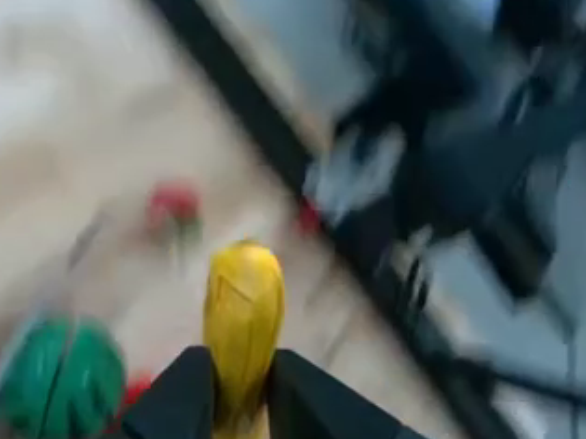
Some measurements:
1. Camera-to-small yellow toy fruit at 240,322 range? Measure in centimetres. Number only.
9.7
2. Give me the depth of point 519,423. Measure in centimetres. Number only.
69.8
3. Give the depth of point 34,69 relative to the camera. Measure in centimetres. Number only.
40.6
